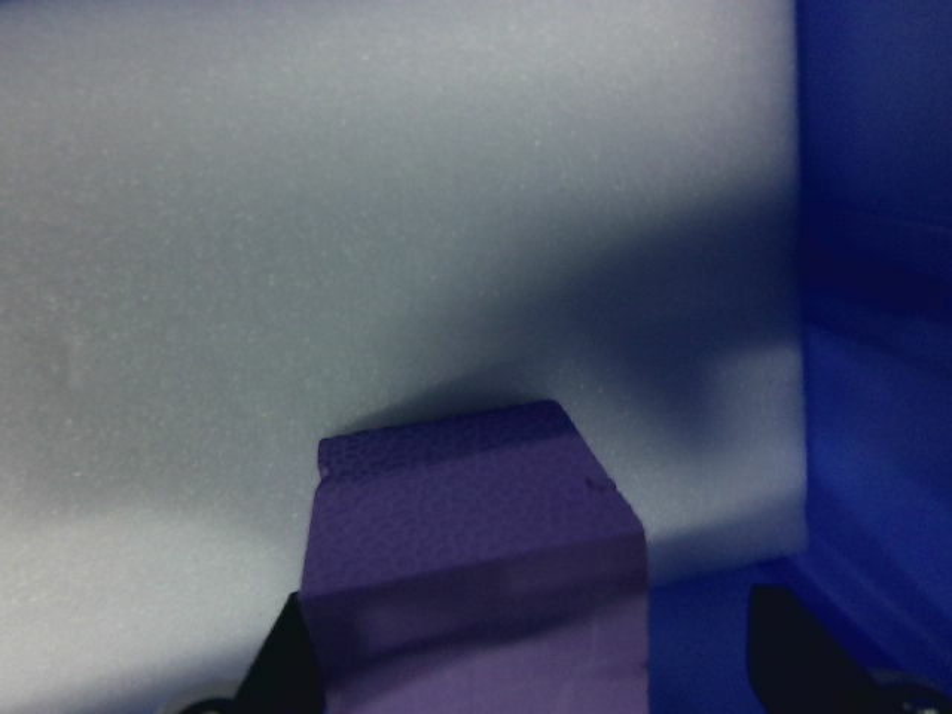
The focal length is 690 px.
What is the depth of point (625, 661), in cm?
14.0
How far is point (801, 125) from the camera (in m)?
0.173
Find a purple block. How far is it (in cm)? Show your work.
Location: (473, 583)
Endpoints: (307, 557), (644, 557)
Size in pixels = 644 - 307 = 337 px
Actual size ≈ 6.6 cm
Distance = focal length · actual size / size in pixels = 690 · 6.6 / 337 = 13.5 cm
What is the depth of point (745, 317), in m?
0.191
